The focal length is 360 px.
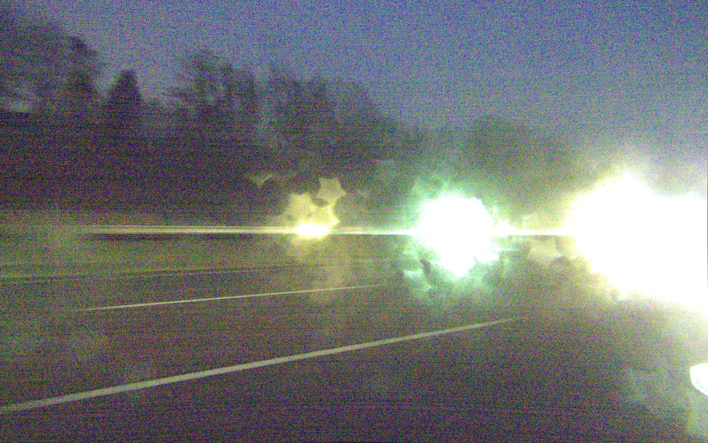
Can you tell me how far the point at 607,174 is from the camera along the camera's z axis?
4378 cm

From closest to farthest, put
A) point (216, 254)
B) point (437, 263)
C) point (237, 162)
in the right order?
point (216, 254), point (437, 263), point (237, 162)

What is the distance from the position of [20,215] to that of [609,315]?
36.6m

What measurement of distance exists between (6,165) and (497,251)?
37656 mm

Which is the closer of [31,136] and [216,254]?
[216,254]

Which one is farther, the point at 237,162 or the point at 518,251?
the point at 237,162

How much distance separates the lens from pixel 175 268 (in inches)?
446

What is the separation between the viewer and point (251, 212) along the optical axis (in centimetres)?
3981

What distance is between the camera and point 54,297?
6.93 meters

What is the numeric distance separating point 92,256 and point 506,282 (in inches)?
455

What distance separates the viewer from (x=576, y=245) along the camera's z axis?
75.8 feet

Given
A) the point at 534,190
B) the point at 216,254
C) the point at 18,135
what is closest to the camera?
the point at 216,254

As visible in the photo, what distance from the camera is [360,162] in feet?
173

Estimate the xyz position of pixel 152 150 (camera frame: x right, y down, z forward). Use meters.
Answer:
(-22.56, -7.78, 40.16)

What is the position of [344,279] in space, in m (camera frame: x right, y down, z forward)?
(-0.30, 1.34, 9.24)

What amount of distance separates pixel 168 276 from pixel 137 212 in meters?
26.1

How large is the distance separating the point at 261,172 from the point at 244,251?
34.5 m

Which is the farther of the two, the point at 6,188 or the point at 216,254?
the point at 6,188

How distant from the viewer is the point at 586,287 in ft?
29.0

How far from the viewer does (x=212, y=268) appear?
439 inches

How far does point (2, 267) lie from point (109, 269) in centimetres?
231

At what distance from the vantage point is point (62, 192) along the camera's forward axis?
1271 inches

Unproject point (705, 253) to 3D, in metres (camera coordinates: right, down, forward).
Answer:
(8.06, 0.64, 8.38)
